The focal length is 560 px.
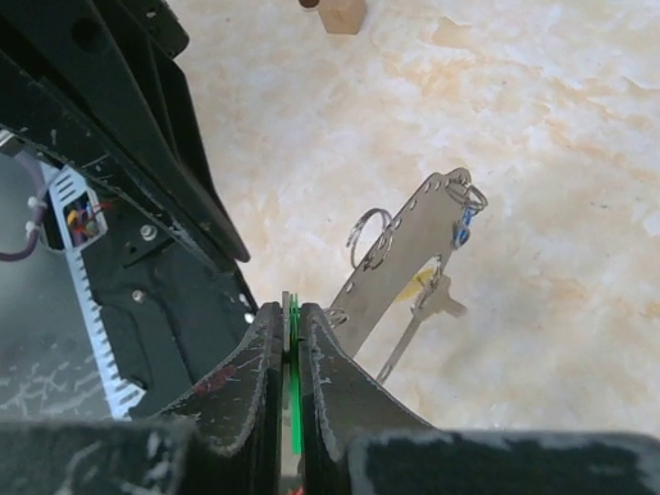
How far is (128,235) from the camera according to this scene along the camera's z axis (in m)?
0.459

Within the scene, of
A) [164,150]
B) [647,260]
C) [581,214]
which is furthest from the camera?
[581,214]

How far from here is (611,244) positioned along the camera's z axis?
0.347 metres

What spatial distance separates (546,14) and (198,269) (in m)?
0.335

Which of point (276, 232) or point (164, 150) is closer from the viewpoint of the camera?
point (164, 150)

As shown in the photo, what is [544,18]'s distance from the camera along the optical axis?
42.8 cm

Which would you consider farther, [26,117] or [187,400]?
[26,117]

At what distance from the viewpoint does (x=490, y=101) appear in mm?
414

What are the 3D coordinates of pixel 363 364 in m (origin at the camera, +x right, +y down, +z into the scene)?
(0.021, 0.076, 0.361)

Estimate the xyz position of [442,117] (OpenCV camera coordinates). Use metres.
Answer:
(0.085, -0.099, 0.421)

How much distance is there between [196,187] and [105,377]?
30.6 centimetres

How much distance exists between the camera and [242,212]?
444mm

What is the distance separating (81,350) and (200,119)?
224 millimetres

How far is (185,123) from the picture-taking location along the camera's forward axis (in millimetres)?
188

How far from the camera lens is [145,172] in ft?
0.507

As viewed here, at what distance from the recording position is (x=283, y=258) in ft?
1.362

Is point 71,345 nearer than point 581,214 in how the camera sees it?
No

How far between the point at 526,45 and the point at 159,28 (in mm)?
326

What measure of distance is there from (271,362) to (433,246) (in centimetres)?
12.3

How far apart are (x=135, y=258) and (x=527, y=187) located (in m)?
0.304

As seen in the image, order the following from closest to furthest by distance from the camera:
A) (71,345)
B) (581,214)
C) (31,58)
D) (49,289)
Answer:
1. (31,58)
2. (581,214)
3. (71,345)
4. (49,289)

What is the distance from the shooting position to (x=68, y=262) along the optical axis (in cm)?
47.4

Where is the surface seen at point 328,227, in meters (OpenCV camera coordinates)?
(-0.002, -0.015, 0.414)
